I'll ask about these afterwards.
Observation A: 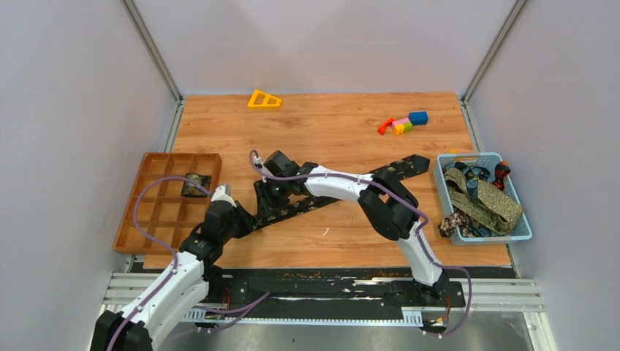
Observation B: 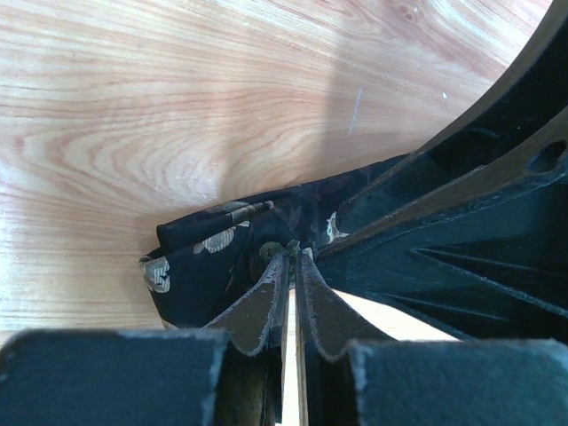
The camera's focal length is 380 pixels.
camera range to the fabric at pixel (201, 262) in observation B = 130 millimetres.
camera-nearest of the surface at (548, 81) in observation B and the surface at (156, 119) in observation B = The surface at (548, 81) in observation B.
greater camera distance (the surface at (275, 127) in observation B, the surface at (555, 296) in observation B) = The surface at (275, 127) in observation B.
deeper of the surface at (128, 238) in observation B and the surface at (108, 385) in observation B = The surface at (128, 238) in observation B.
